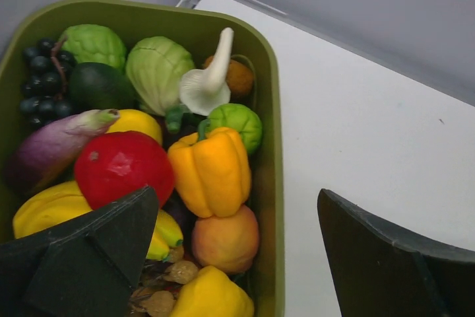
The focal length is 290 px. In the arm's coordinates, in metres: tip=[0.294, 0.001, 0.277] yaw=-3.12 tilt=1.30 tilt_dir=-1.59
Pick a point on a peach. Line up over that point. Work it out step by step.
Peach: pixel (225, 241)
Going straight down, the gripper lands at: (222, 236)
Offset right in the image: about 0.004 m
Offset up in the image: about -0.004 m
Image right, in the arm's axes = (cos(yaw), sin(yaw)) = (cos(-3.12), sin(-3.12)) = (-1.000, -0.022)
Image up, in the arm's axes = (-sin(yaw), cos(yaw)) = (0.022, -1.000)
Move = offset right * image right + offset up * image up = 0.004 * (-1.000, -0.022) + (-0.004) * (0.022, -1.000) = (-0.004, 0.004) m
New position = tip + move = (0.294, 0.001) + (-0.004, 0.004) = (0.290, 0.005) m
Distance to move = sqrt((-0.004)^2 + 0.004^2) = 0.006 m
Lined up before the move (within 0.02 m)? 0.006 < 0.02, so yes
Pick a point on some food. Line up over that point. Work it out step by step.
Food: pixel (159, 164)
Going straight down, the gripper lands at: (222, 236)
Offset right in the image: about -0.054 m
Offset up in the image: about 0.042 m
Image right, in the arm's axes = (cos(yaw), sin(yaw)) = (cos(-3.12), sin(-3.12)) = (-1.000, -0.022)
Image up, in the arm's axes = (-sin(yaw), cos(yaw)) = (0.022, -1.000)
Move = offset right * image right + offset up * image up = -0.054 * (-1.000, -0.022) + 0.042 * (0.022, -1.000) = (0.055, -0.041) m
New position = tip + move = (0.294, 0.001) + (0.055, -0.041) = (0.349, -0.040) m
Distance to move = sqrt(0.055^2 + (-0.041)^2) = 0.069 m
Lined up before the move (within 0.02 m)? 0.069 >= 0.02, so no
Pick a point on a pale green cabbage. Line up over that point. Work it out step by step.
Pale green cabbage: pixel (156, 69)
Going straight down, the gripper lands at: (222, 236)
Offset right in the image: about -0.082 m
Offset up in the image: about 0.180 m
Image right, in the arm's axes = (cos(yaw), sin(yaw)) = (cos(-3.12), sin(-3.12)) = (-1.000, -0.022)
Image up, in the arm's axes = (-sin(yaw), cos(yaw)) = (0.022, -1.000)
Move = offset right * image right + offset up * image up = -0.082 * (-1.000, -0.022) + 0.180 * (0.022, -1.000) = (0.086, -0.178) m
New position = tip + move = (0.294, 0.001) + (0.086, -0.178) = (0.380, -0.177) m
Distance to move = sqrt(0.086^2 + (-0.178)^2) = 0.198 m
Lined up before the move (within 0.02 m)? 0.198 >= 0.02, so no
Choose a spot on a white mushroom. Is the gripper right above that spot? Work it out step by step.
White mushroom: pixel (209, 82)
Going straight down, the gripper lands at: (222, 236)
Offset right in the image: about -0.023 m
Offset up in the image: about 0.162 m
Image right, in the arm's axes = (cos(yaw), sin(yaw)) = (cos(-3.12), sin(-3.12)) = (-1.000, -0.022)
Image up, in the arm's axes = (-sin(yaw), cos(yaw)) = (0.022, -1.000)
Move = offset right * image right + offset up * image up = -0.023 * (-1.000, -0.022) + 0.162 * (0.022, -1.000) = (0.027, -0.161) m
New position = tip + move = (0.294, 0.001) + (0.027, -0.161) = (0.321, -0.160) m
Distance to move = sqrt(0.027^2 + (-0.161)^2) = 0.163 m
Lined up (within 0.02 m)? 0.163 >= 0.02, so no
